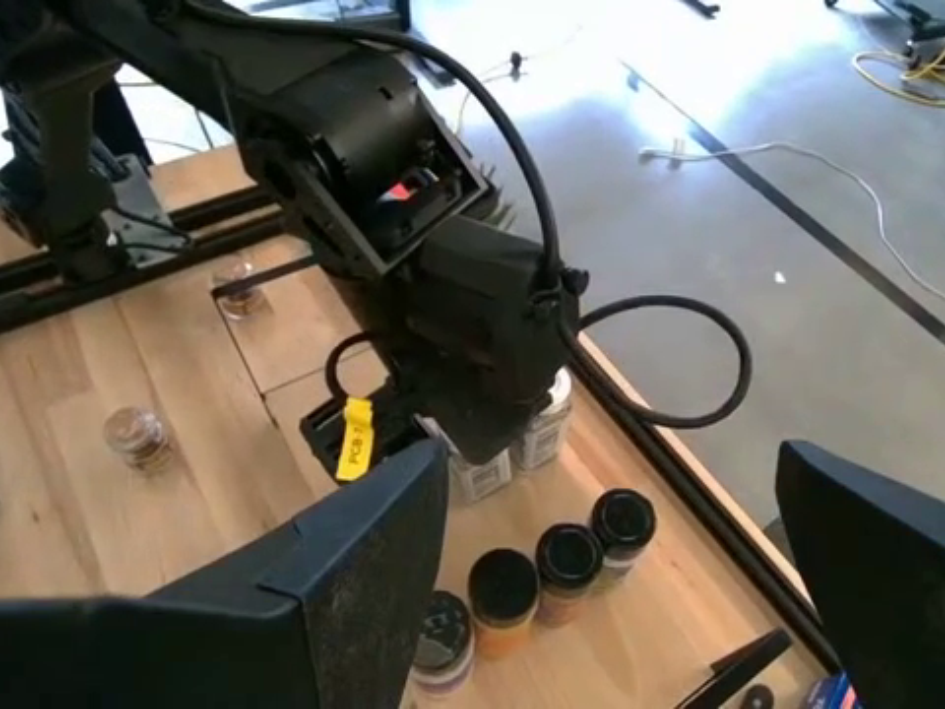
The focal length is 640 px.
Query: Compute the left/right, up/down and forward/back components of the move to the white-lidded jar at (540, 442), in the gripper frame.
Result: 2.4 cm to the left / 19.1 cm down / 36.6 cm forward
